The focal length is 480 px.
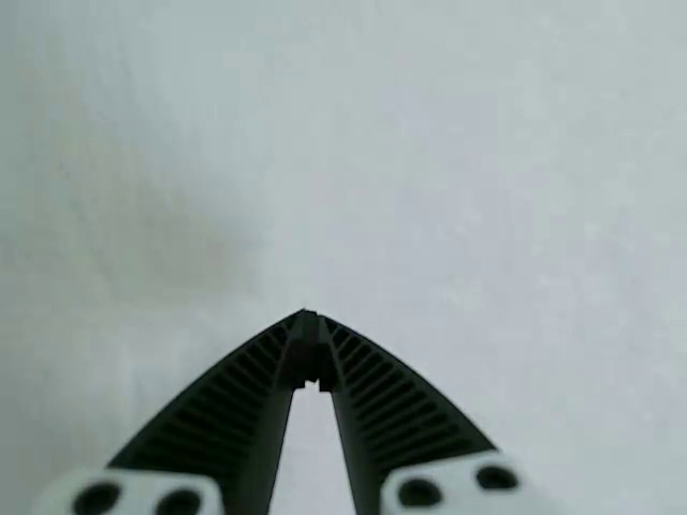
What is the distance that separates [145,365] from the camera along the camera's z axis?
17.2 centimetres

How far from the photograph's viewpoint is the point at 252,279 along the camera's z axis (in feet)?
0.546

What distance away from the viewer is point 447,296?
6.49 inches

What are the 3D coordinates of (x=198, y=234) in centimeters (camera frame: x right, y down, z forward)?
(-4.9, -0.8, 16.5)

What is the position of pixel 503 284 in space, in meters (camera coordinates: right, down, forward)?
(0.054, 0.010, 0.164)

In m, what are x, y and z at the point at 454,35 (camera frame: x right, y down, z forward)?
(0.035, -0.069, 0.153)

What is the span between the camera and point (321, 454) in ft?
0.572

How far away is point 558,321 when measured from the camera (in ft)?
0.540

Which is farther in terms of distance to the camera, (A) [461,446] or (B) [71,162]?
(B) [71,162]

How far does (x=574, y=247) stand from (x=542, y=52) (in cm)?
6.3

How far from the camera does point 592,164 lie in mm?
157

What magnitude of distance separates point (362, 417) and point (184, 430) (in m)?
0.033

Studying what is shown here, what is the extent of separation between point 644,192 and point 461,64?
7.2cm

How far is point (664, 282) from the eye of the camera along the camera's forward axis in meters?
0.161

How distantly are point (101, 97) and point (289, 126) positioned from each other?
62 millimetres

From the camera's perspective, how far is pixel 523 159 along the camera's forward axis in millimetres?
157

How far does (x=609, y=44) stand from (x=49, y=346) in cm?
21.2

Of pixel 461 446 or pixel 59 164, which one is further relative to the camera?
pixel 59 164

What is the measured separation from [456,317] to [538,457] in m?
0.058

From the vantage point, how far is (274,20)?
0.506ft

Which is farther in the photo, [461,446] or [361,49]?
[361,49]
